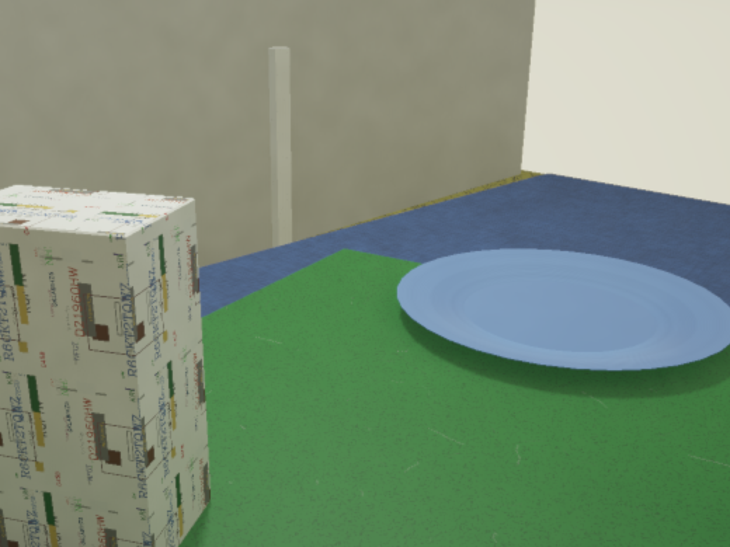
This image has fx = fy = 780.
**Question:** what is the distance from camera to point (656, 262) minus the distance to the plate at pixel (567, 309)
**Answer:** 13.9 cm.

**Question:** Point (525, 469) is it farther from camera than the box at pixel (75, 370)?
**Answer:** Yes.

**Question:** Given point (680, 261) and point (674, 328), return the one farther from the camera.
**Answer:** Point (680, 261).

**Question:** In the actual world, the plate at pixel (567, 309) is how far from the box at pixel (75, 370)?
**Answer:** 44.6 cm.

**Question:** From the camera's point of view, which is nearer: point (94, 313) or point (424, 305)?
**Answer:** Point (94, 313).

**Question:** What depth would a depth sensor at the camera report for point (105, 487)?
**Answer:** 33.7 cm.

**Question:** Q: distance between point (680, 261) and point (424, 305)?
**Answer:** 32.2 cm.

